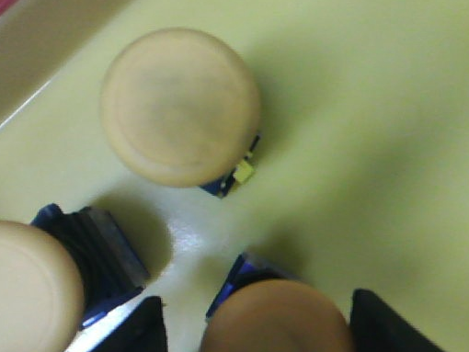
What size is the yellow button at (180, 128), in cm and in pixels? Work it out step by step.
Actual span ≈ 3.8 cm
Opposite edges: (180, 28), (180, 186)
Span in pixels = 186 − 28 = 158 px
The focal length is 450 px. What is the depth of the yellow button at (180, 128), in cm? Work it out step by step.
Depth = focal length × actual span ÷ span in pixels = 450 × 3.8 ÷ 158 = 10.8 cm
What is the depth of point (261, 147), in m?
0.185
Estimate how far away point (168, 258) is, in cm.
18.3
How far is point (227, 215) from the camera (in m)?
0.184
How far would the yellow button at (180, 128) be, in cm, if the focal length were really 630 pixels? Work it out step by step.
Depth = focal length × actual span ÷ span in pixels = 630 × 3.8 ÷ 158 = 15.2 cm
